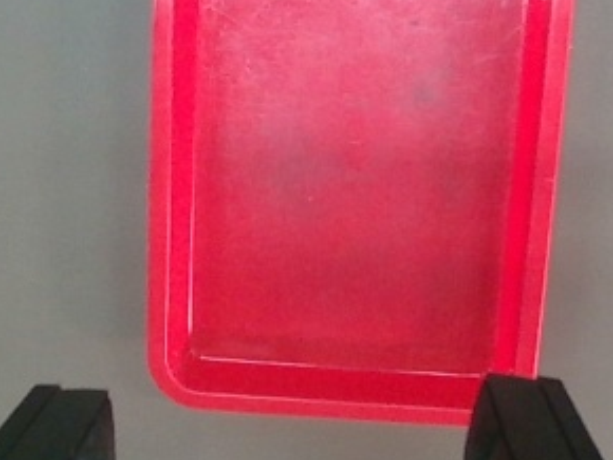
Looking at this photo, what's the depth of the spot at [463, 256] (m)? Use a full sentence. The z-distance from the camera to the spot at [463, 256] is 0.571 metres.
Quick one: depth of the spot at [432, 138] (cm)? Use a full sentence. The spot at [432, 138] sits 55.0 centimetres from the camera.
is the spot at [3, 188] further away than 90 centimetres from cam No.
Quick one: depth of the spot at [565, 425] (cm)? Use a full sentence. Relative to the camera, the spot at [565, 425] sits at a depth of 18.5 centimetres.
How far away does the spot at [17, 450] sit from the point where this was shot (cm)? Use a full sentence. Seen from the camera, the spot at [17, 450] lies at a depth of 18.0 centimetres.
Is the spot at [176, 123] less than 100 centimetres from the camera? Yes.
